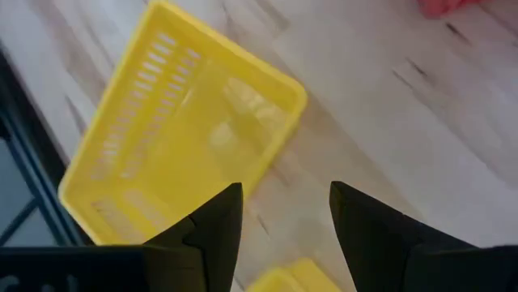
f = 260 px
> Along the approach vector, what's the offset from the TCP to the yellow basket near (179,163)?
9.5 cm forward.
